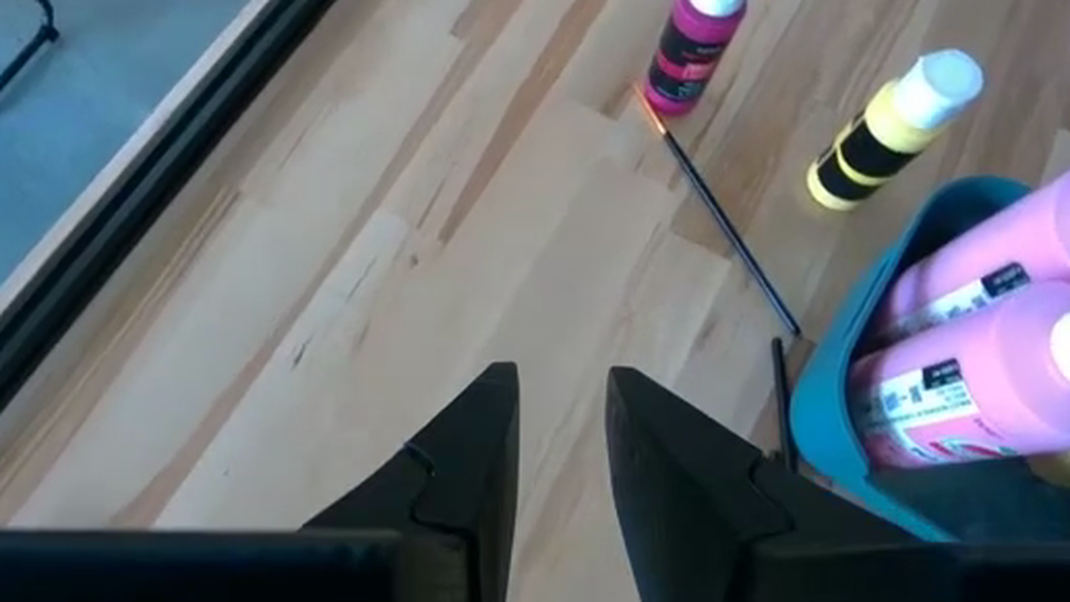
What width must the gripper clear to close on the yellow-and-black bottle @ 895,131?
(A) 9 mm
(B) 17 mm
(C) 64 mm
(D) 33 mm
=> D
Let me know the length of the yellow-and-black bottle @ 895,131.
(A) 200 mm
(B) 99 mm
=> B
Now find how far the magenta bottle @ 698,27 is from the yellow-and-black bottle @ 895,131.
(A) 100 mm
(B) 44 mm
(C) 150 mm
(D) 67 mm
=> A
Which lies at a shorter distance from the camera: the thin brush @ 729,234 or the yellow-and-black bottle @ 895,131?
(A) the yellow-and-black bottle
(B) the thin brush
=> A
